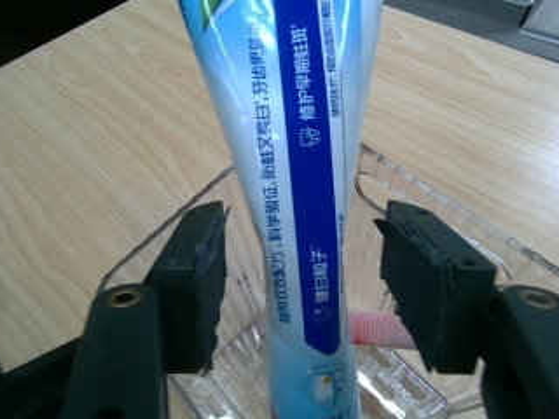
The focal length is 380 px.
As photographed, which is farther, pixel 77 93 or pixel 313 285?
pixel 77 93

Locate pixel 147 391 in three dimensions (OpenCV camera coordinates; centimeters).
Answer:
(-1.7, 2.4, 5.0)

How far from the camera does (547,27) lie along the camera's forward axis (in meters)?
1.29

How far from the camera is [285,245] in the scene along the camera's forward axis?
0.328ft

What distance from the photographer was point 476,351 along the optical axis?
7.5cm

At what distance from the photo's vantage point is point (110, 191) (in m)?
0.27

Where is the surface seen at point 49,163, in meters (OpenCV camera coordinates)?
(-0.179, -0.036, 0.291)

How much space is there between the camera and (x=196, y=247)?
3.18 inches

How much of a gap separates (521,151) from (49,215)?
329 millimetres

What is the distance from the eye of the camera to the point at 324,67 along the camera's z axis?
9.2 centimetres

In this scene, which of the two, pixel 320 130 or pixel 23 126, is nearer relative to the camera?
pixel 320 130

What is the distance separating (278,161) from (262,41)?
2.9 centimetres

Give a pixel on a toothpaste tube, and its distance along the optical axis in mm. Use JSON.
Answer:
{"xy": [299, 175], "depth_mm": 97}

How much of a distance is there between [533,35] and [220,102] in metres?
1.56

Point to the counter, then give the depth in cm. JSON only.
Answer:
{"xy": [34, 175], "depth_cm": 28.5}

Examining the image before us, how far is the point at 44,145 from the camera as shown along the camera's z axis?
0.30 meters

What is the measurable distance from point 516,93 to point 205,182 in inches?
9.64

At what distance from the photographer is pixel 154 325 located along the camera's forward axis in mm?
62

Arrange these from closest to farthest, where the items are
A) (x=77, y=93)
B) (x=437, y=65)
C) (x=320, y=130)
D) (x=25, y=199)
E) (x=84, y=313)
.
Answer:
(x=320, y=130)
(x=84, y=313)
(x=25, y=199)
(x=437, y=65)
(x=77, y=93)

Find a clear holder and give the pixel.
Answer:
[392, 383]
